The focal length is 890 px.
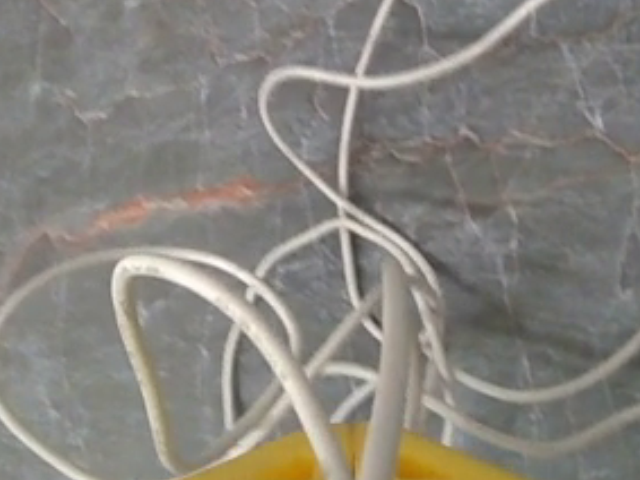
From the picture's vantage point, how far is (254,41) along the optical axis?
0.20m

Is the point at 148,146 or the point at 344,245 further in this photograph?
the point at 148,146

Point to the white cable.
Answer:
[399,345]

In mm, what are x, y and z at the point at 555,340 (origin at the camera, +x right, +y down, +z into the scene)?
(40, 17, 153)

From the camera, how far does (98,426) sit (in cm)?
21.1

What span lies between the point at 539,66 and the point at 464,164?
0.02 metres

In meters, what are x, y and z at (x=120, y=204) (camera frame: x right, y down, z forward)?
(-0.048, -0.009, 0.219)

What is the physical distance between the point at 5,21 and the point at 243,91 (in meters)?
0.10

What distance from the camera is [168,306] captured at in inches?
8.05

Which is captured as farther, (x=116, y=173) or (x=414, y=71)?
(x=116, y=173)

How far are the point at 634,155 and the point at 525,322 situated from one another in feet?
0.11

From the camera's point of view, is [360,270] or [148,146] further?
[148,146]

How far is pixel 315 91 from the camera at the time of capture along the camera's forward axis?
0.19 metres

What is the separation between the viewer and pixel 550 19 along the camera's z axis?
16.1 centimetres

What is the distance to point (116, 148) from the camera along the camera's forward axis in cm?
22.3

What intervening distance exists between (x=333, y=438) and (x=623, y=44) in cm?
10.1

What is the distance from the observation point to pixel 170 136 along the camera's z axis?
213 millimetres

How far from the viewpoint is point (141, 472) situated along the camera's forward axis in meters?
0.20
